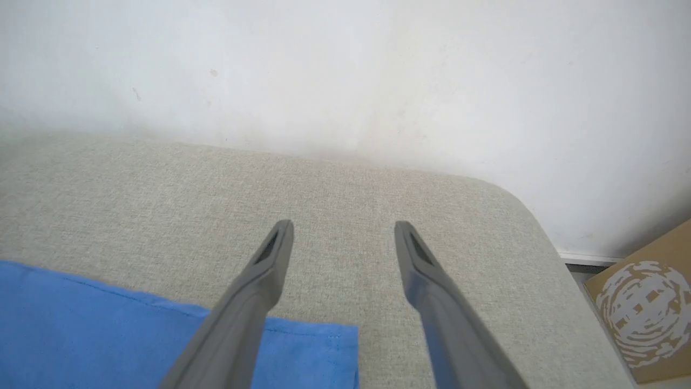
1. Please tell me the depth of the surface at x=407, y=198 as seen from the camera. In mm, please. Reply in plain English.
The surface at x=407, y=198 has a depth from the camera of 303 millimeters.
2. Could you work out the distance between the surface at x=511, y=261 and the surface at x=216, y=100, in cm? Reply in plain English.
The distance separating the surface at x=511, y=261 and the surface at x=216, y=100 is roughly 43.2 centimeters.
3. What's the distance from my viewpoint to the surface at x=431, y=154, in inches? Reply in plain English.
The distance between the lens and the surface at x=431, y=154 is 17.4 inches.
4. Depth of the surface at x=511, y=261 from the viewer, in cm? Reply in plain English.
The camera is separated from the surface at x=511, y=261 by 26.3 centimeters.
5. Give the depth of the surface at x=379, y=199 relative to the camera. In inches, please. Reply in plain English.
Relative to the camera, the surface at x=379, y=199 sits at a depth of 11.5 inches.
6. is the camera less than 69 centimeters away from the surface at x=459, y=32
Yes
